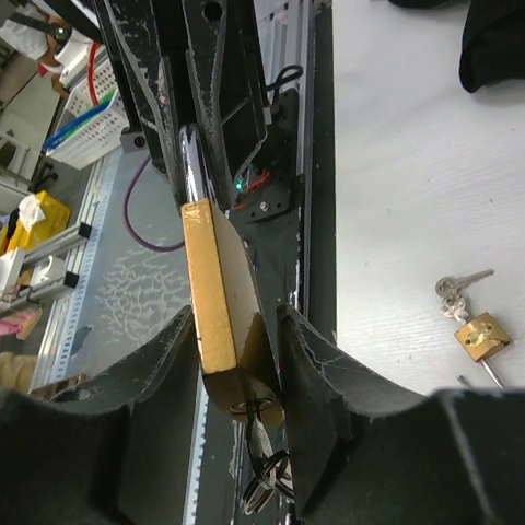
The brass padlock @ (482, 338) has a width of 3 cm.
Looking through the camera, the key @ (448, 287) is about 35 cm away.
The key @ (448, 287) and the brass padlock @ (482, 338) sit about 5 cm from each other.
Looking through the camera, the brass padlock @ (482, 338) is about 31 cm away.
